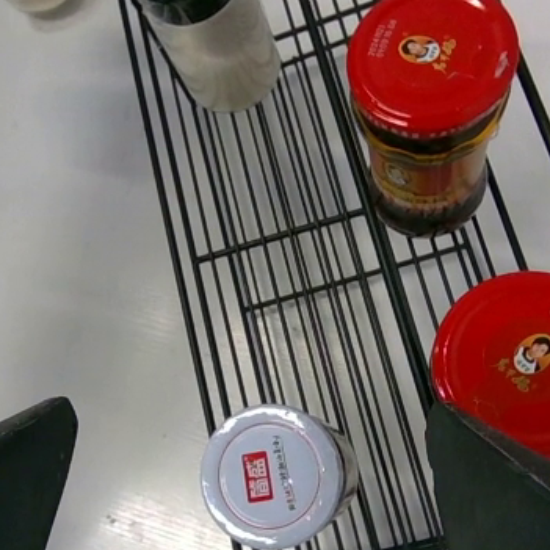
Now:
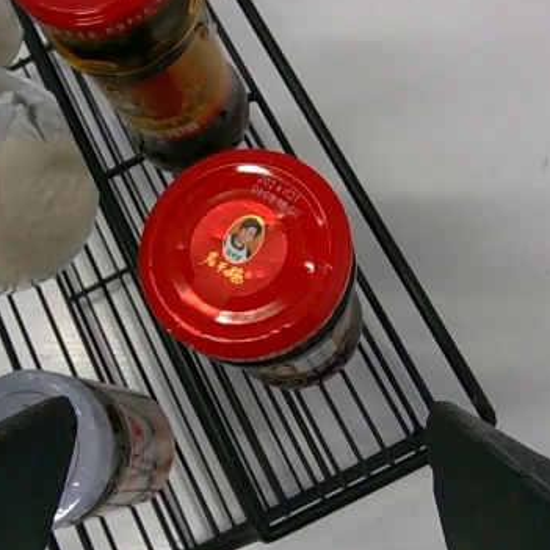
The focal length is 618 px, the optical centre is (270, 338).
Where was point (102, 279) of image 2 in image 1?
[279, 297]
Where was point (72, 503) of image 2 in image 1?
[303, 532]
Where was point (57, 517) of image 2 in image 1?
[287, 540]
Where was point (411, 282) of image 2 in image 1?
out of view
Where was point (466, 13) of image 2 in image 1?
out of view
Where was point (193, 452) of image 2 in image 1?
hidden
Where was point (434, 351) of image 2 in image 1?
out of view
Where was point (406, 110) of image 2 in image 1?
out of view
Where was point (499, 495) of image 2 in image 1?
on the gripper
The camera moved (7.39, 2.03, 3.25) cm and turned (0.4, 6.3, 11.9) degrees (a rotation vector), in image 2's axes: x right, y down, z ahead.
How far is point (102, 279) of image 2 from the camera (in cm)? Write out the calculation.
Match in image 1: (279, 297)
Lens distortion: small
Without the rotation = (279, 297) rotated by (-0.4, -6.3, -11.9) degrees = (203, 307)
Shift in x = 203 - 102 = 101 px
Pixels from centre = 203 - 270 = -67 px
Depth = (focal length · move right - pixels from centre · move ahead) / shift = (618 · 7.39 - (-67) · 3.25) / 101 = (4567.02 - (-217.75)) / 101 = 4784.77 / 101 = 47.4 cm
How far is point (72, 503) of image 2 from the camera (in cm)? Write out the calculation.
Match in image 1: (303, 532)
Lens distortion: small
Without the rotation = (303, 532) rotated by (-0.4, -6.3, -11.9) degrees = (275, 532)
Shift in x = 275 - 72 = 203 px
Pixels from centre = 275 - 270 = 5 px
Depth = (focal length · move right - pixels from centre · move ahead) / shift = (618 · 7.39 - 5 · 3.25) / 203 = (4567.02 - 16.25) / 203 = 4550.77 / 203 = 22.4 cm
